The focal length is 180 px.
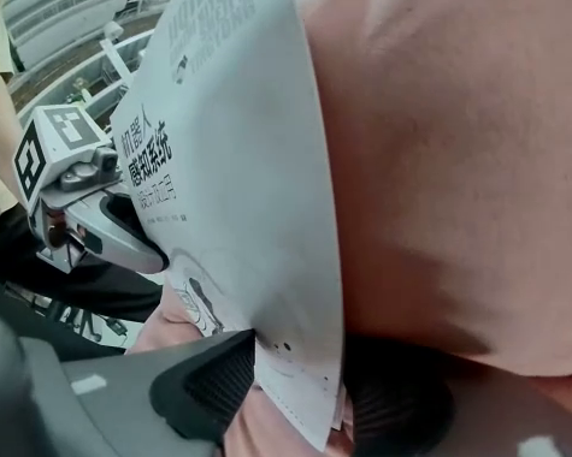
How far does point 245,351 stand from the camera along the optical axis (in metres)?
0.080

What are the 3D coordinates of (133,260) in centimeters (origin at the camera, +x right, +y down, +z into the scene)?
(-13.3, 2.5, 13.3)

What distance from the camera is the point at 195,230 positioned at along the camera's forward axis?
10.2cm

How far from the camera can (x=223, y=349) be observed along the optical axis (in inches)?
2.65

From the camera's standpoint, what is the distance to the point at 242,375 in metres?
0.076

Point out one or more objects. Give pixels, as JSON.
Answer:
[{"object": "pink cushion", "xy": [485, 170]}]

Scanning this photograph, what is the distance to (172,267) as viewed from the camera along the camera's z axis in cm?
15.0

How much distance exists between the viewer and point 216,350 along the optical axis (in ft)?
0.211

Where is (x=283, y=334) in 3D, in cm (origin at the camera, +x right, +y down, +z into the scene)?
(-0.2, 6.0, 9.3)

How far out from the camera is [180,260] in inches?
5.19

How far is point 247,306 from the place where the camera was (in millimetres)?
95
